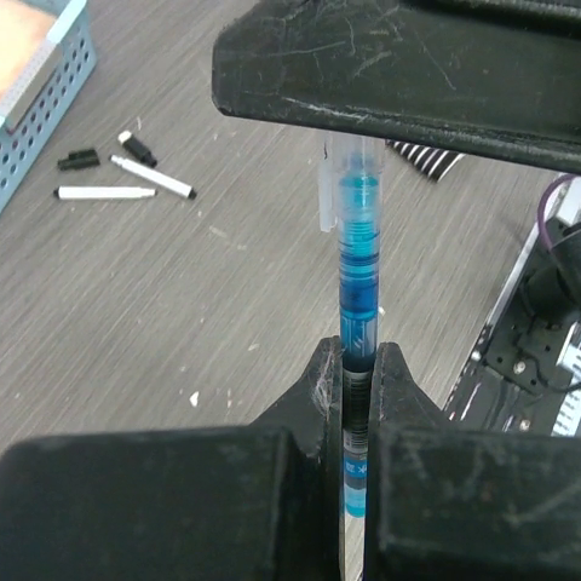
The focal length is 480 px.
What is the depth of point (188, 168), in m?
0.455
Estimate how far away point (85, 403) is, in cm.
37.1
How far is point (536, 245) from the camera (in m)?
0.523
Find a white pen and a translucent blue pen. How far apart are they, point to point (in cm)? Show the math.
White pen: at (134, 168), depth: about 43.4 cm
Translucent blue pen: at (352, 164), depth: about 10.1 cm
Offset across the image: about 22.3 cm
Depth offset = 43.4 - 10.1 = 33.3 cm
Distance = sqrt(offset across the image^2 + depth offset^2) = sqrt(22.3^2 + 33.3^2) = 40.1 cm
